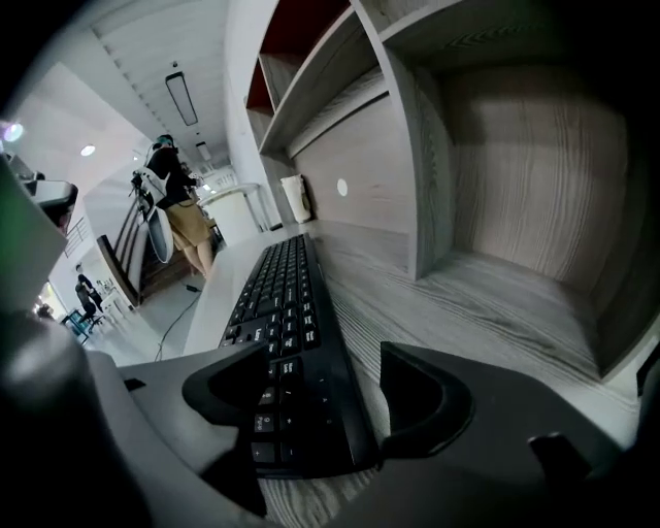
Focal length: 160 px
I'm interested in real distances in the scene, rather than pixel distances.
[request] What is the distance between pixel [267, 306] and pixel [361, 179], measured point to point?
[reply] About 14.1 inches
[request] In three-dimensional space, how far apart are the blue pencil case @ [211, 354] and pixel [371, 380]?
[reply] No blue pencil case in view, so I can't say.
